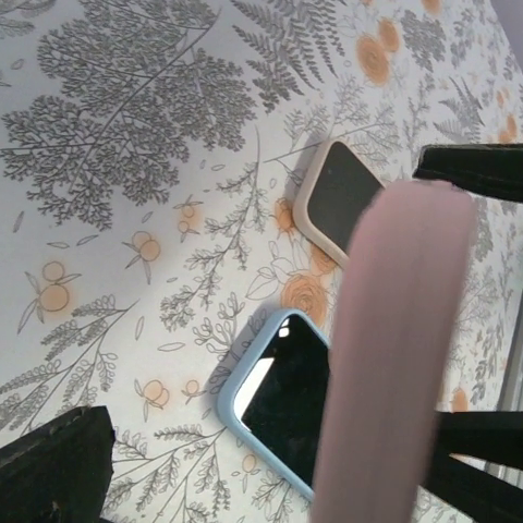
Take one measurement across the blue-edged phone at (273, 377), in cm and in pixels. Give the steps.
Real size: about 7.9 cm
Opposite edges: (263, 459), (283, 310)
Apparent size = sqrt((283 - 263)^2 + (459 - 310)^2) = 150 px
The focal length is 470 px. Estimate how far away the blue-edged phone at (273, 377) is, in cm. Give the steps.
Depth = focal length * real size / apparent size = 470 * 7.9 / 150 = 24.8 cm
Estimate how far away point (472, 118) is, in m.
0.50
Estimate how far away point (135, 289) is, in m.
0.22
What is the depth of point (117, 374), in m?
0.21
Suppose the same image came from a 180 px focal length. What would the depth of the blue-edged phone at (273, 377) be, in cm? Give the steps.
Depth = focal length * real size / apparent size = 180 * 7.9 / 150 = 9.5 cm
